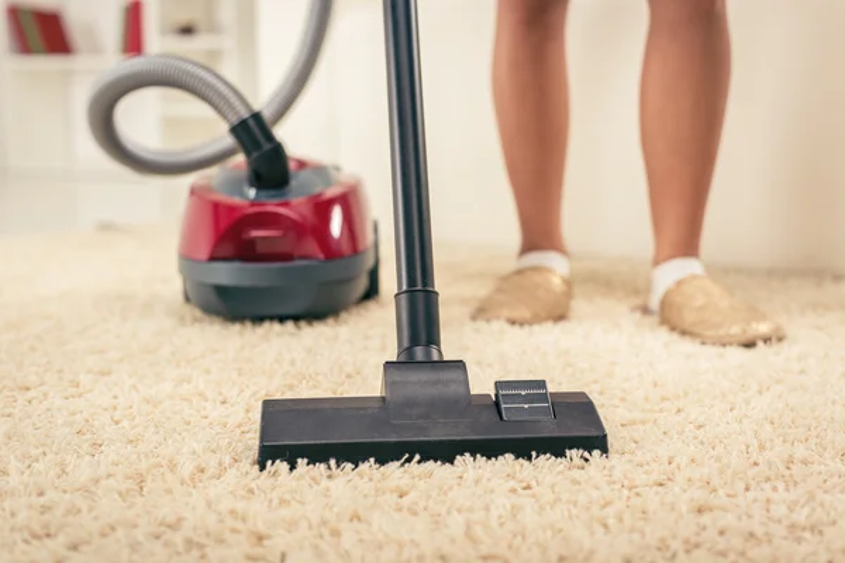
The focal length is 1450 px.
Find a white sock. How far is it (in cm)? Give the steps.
Location: (671, 277)
Edges: (648, 299), (696, 258)
Size in pixels = √((696 − 648)² + (299 − 258)²) = 63 px
Actual size ≈ 7.8 cm
Distance = focal length × actual size / size in pixels = 1450 × 7.8 / 63 = 179.5 cm
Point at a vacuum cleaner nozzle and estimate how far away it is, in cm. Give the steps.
Location: (430, 420)
Edges: (261, 425), (599, 417)
Size in pixels = √((599 − 261)² + (425 − 417)²) = 338 px
Actual size ≈ 30.3 cm
Distance = focal length × actual size / size in pixels = 1450 × 30.3 / 338 = 130.0 cm
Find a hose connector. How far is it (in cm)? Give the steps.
Location: (262, 152)
Edges: (245, 117), (278, 189)
Size in pixels = √((278 − 245)² + (189 − 117)²) = 79 px
Actual size ≈ 9.5 cm
Distance = focal length × actual size / size in pixels = 1450 × 9.5 / 79 = 174.4 cm
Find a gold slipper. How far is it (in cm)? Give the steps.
Location: (716, 314)
Edges: (664, 299), (785, 337)
Size in pixels = √((785 − 664)² + (337 − 299)²) = 127 px
Actual size ≈ 15.0 cm
Distance = focal length × actual size / size in pixels = 1450 × 15.0 / 127 = 171.3 cm
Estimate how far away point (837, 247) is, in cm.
220.3
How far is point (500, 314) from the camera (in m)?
1.80
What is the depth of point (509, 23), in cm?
187.7
